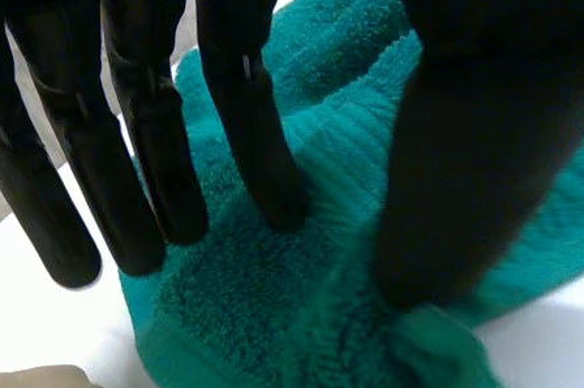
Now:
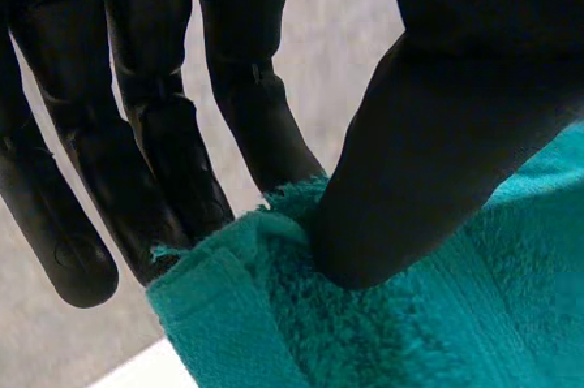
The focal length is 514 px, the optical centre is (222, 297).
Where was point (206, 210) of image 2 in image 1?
moved
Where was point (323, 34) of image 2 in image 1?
out of view
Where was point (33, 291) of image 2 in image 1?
out of view
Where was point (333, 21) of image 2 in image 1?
out of view
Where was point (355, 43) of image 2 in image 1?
out of view
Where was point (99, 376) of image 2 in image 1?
out of view
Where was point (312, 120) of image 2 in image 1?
out of view
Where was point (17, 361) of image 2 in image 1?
out of view
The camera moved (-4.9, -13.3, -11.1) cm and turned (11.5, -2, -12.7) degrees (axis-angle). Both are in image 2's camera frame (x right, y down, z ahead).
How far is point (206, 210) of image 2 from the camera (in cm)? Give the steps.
Same point in image 1: it moved, so can't triangulate
Depth ≈ 13.5 cm
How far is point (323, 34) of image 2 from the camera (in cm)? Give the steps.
Same point in image 1: out of view, so can't triangulate
Depth ≈ 83.1 cm
